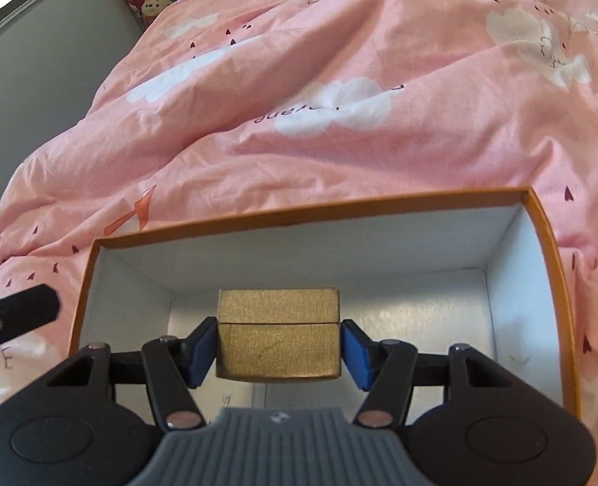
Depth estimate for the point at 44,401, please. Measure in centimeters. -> Roughly 4.8 centimeters from the viewpoint.
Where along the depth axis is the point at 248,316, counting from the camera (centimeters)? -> Maybe 12.7 centimeters.
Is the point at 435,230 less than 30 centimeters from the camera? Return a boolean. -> true
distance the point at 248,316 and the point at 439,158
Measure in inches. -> Straight line: 9.7 inches.
